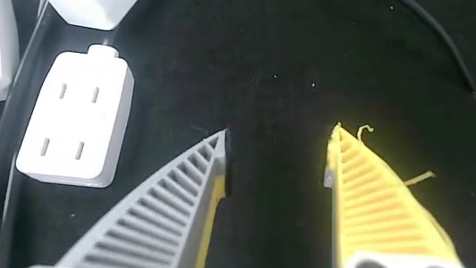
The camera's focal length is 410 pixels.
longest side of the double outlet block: 55 millimetres
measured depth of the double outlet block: 149 millimetres
